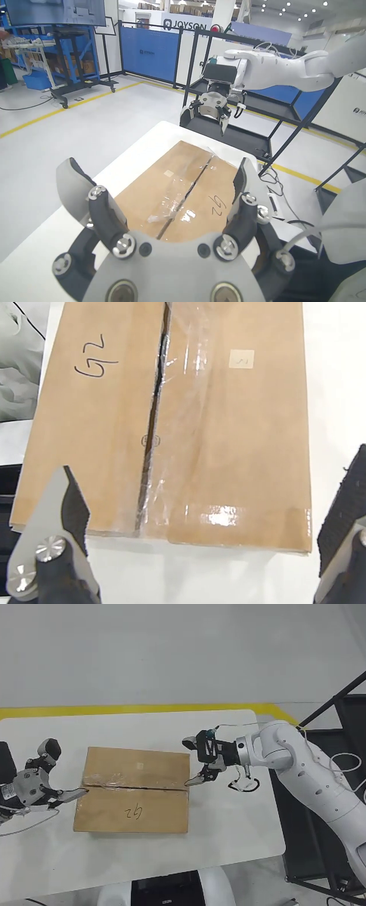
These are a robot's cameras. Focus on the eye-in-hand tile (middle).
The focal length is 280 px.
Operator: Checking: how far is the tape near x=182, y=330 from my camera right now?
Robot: 9.8 inches
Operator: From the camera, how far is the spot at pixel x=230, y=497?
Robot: 7.8 inches
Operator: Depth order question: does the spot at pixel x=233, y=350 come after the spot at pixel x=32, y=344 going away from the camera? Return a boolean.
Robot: false
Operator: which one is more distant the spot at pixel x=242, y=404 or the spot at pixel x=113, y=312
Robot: the spot at pixel x=113, y=312
